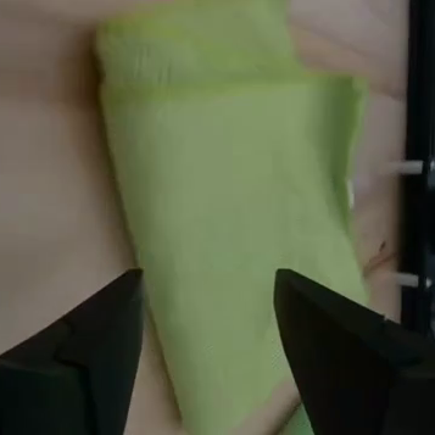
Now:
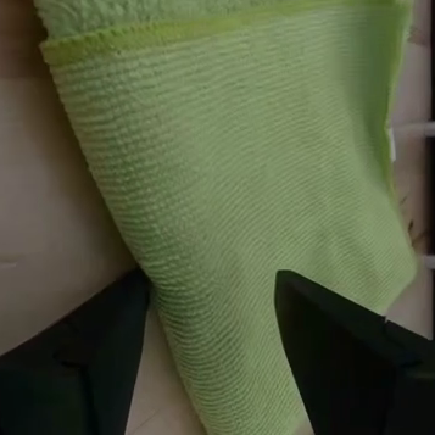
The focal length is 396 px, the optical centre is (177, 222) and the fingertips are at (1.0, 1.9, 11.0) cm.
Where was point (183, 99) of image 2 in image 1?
[192, 141]
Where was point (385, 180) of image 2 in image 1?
[344, 219]
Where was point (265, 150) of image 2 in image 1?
[249, 184]
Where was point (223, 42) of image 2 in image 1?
[225, 102]
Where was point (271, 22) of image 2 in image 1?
[256, 93]
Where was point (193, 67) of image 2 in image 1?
[201, 118]
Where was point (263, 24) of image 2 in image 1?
[251, 95]
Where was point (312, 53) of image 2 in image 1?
[289, 116]
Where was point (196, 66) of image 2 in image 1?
[204, 118]
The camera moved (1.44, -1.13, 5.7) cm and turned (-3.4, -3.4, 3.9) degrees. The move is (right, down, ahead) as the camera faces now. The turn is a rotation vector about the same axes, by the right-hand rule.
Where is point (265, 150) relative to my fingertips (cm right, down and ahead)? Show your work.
In image 1: (249, 184)
Lens distortion: small
Without the rotation = (249, 184) rotated by (3.4, 3.4, -3.9) degrees = (271, 154)
Shift in x = 271 - 265 = 6 px, too small to triangulate
Estimated depth ≈ 13.1 cm
Right of the camera = (x - centre x) * depth / focal length = (265 - 177) * 13.1 / 396 = 2.9 cm
Down from the camera = (y - centre y) * depth / focal length = (150 - 222) * 13.1 / 396 = -2.4 cm
Offset = (right, down, depth) - fingertips = (2.9, -2.4, 13.1) - (1.0, 1.9, 11.0) = (1.9, -4.3, 2.1) cm
Would the fingertips close on that exact spot? no
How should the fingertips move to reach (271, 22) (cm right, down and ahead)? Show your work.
In image 1: (256, 93)
Lens distortion: small
Without the rotation = (256, 93) rotated by (3.4, 3.4, -3.9) degrees = (273, 58)
Shift in y = 58 - 22 = 36 px
Pixels from centre = 58 - 222 = -164 px
Depth = (focal length * move down - pixels from centre * move ahead) / shift = (396 * (-1.13) - (-164) * 5.7) / 36 = (-447.48 - (-934.8)) / 36 = 487.32 / 36 = 13.5 cm
Right of the camera = (x - centre x) * depth / focal length = (271 - 177) * 13.5 / 396 = 3.2 cm
Down from the camera = (y - centre y) * depth / focal length = (22 - 222) * 13.5 / 396 = -6.8 cm
Offset = (right, down, depth) - fingertips = (3.2, -6.8, 13.5) - (1.0, 1.9, 11.0) = (2.2, -8.7, 2.5) cm
Would the fingertips close on that exact spot? no
